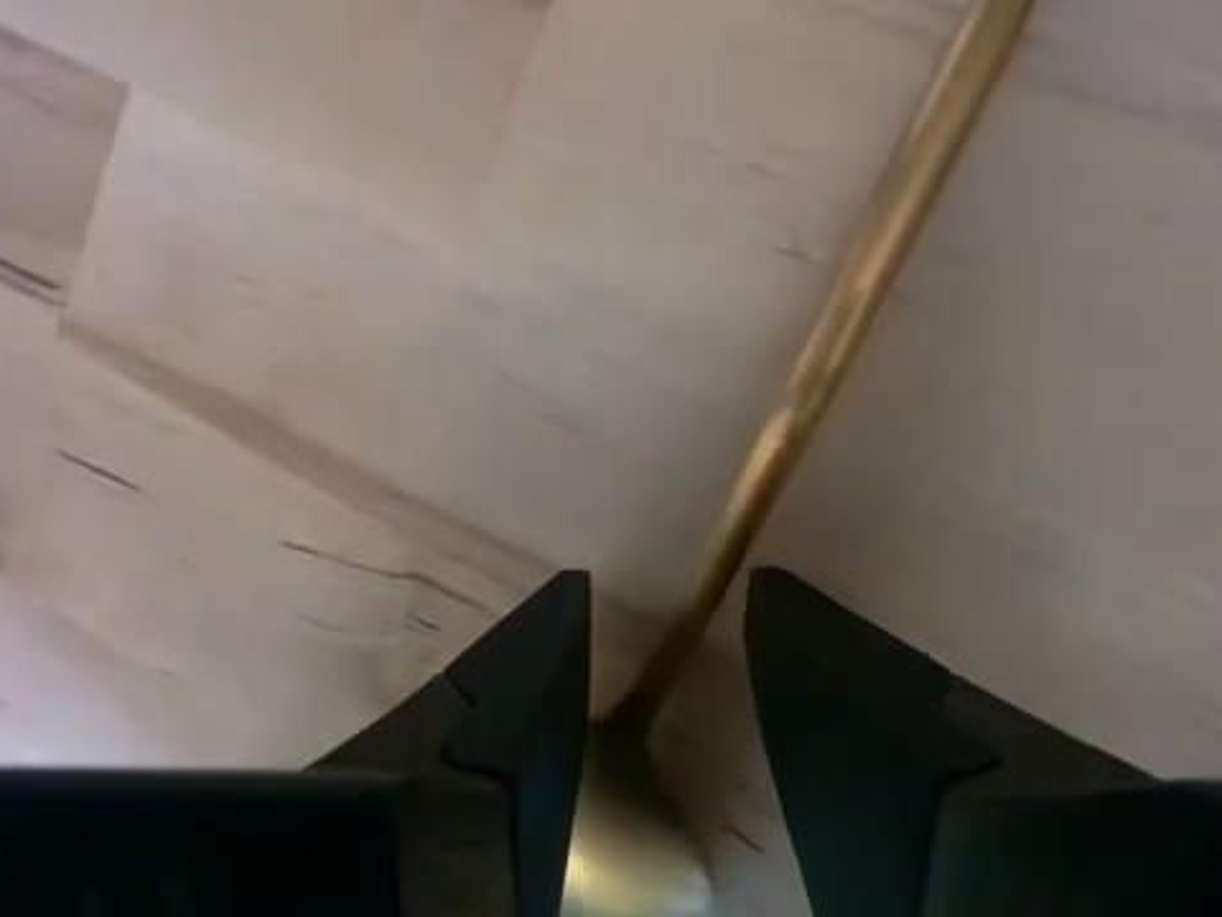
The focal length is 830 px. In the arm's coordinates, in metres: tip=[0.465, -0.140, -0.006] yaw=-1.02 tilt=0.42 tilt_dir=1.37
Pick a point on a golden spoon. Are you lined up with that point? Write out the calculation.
Golden spoon: pixel (642, 689)
Where the gripper would land: (685, 609)
Offset right in the picture ≈ -0.004 m
Offset up in the picture ≈ -0.010 m
Picture right, in the arm's axes = (cos(yaw), sin(yaw)) = (cos(-1.02), sin(-1.02)) = (0.523, -0.852)
Picture up, in the arm's axes = (-sin(yaw), cos(yaw)) = (0.852, 0.523)
Move = offset right · picture right + offset up · picture up = -0.004 · (0.523, -0.852) + (-0.010) · (0.852, 0.523) = (-0.011, -0.002) m
New position = tip + move = (0.465, -0.140) + (-0.011, -0.002) = (0.454, -0.142) m
Distance to move = √((-0.011)² + (-0.002)²) = 0.011 m
Lined up (within 0.02 m)? 0.011 < 0.02, so yes
